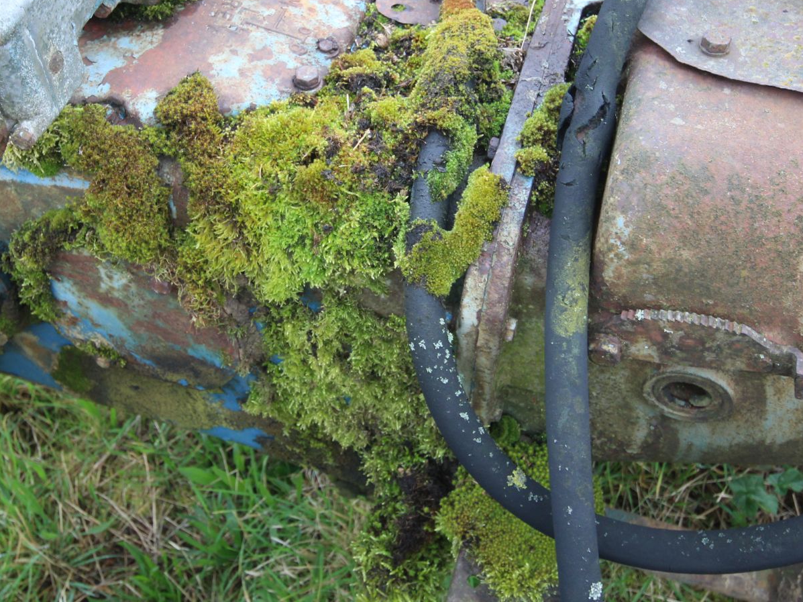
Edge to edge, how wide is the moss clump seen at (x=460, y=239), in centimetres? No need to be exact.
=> 4
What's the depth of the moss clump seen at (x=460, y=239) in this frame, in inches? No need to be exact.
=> 34
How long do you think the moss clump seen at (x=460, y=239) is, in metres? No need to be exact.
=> 0.09
